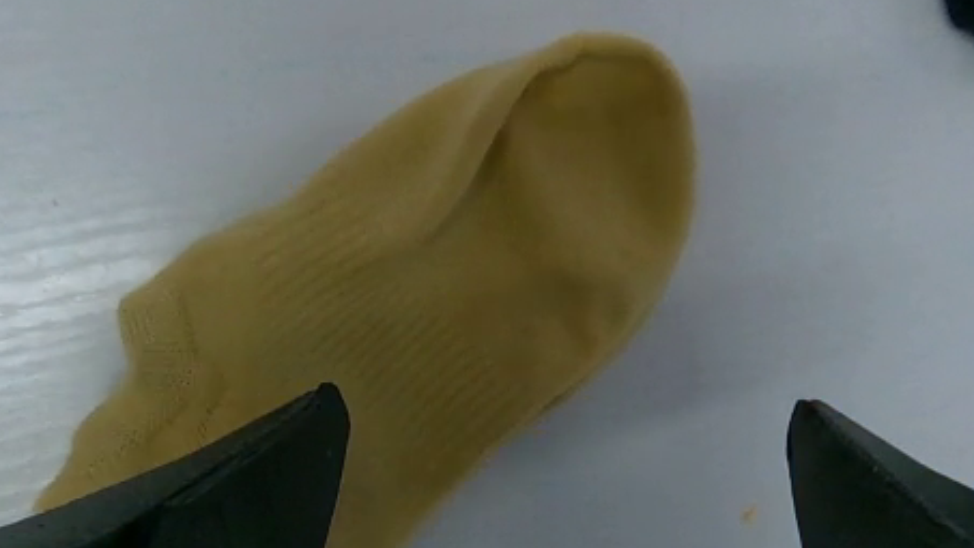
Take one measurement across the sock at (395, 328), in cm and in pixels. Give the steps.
Real span ≈ 6.7 cm
Edges: (276, 206), (503, 438)
Apparent span = sqrt((503 - 276)^2 + (438 - 206)^2) = 325 px
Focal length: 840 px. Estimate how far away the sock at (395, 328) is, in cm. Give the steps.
Depth = focal length * real span / apparent span = 840 * 6.7 / 325 = 17.3 cm
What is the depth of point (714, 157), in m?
0.21
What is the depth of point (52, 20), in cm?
15.8
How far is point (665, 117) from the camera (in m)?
0.19
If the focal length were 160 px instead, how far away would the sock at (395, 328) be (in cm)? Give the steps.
Depth = focal length * real span / apparent span = 160 * 6.7 / 325 = 3.3 cm
